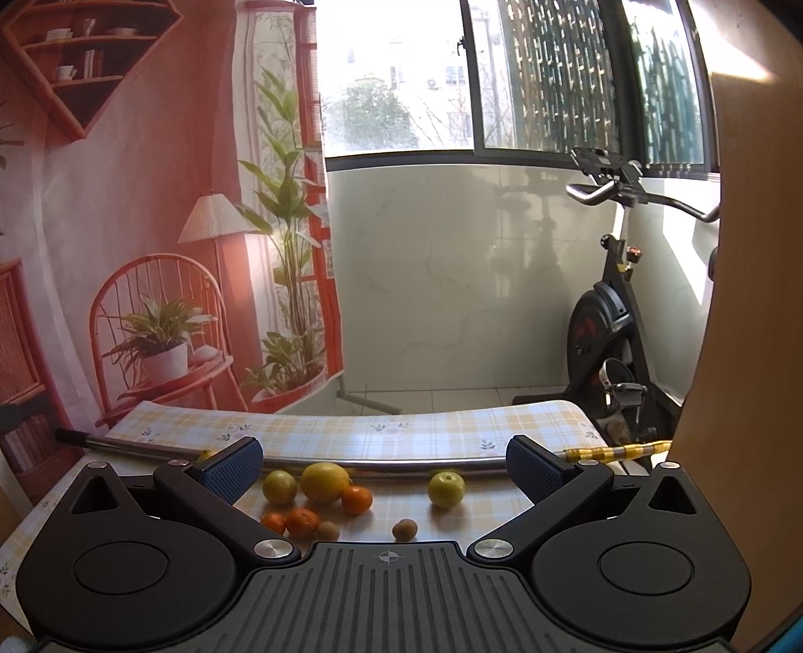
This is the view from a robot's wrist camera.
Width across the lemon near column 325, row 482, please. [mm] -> 57 mm
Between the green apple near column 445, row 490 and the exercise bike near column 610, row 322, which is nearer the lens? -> the green apple
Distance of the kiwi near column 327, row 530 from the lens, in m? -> 0.392 m
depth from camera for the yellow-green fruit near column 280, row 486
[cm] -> 44.1 cm
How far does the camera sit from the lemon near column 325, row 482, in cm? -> 44.0 cm
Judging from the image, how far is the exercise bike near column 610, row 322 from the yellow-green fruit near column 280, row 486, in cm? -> 107.4 cm
